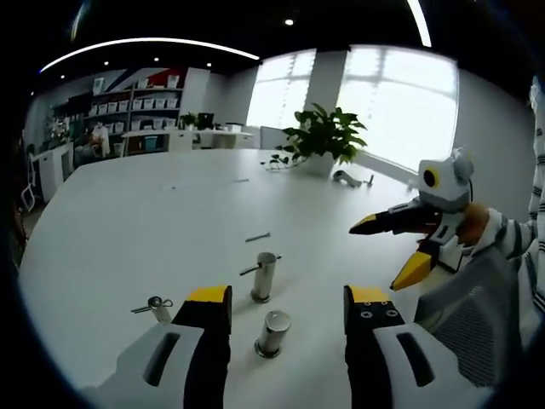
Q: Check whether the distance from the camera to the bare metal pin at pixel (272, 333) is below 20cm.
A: yes
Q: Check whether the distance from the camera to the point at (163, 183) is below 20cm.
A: no
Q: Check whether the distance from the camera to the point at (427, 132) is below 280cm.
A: yes
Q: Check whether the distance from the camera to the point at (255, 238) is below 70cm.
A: yes
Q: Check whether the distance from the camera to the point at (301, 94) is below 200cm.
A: no
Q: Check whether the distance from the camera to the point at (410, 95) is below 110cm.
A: no
